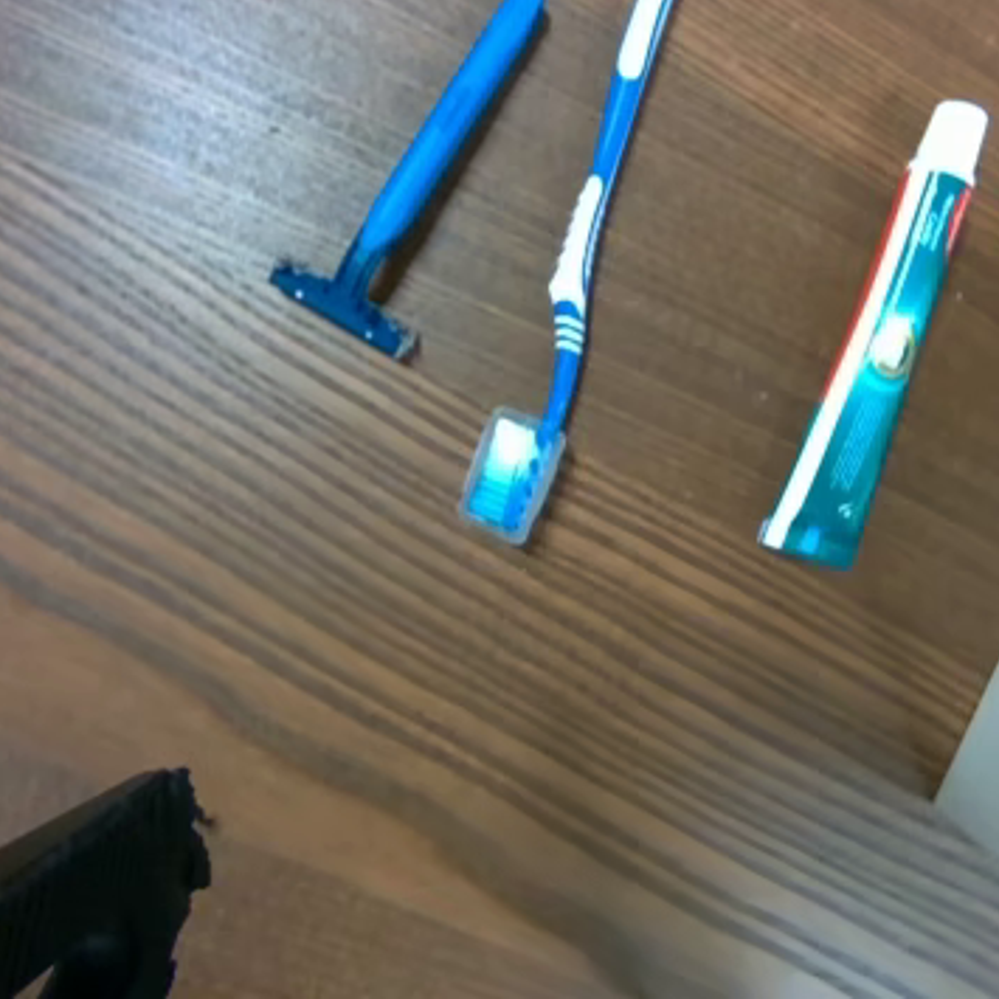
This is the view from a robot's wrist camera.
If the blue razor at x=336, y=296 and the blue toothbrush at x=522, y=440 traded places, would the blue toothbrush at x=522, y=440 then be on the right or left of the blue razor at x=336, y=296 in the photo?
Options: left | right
left

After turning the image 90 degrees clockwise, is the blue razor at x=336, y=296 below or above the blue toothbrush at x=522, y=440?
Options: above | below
above

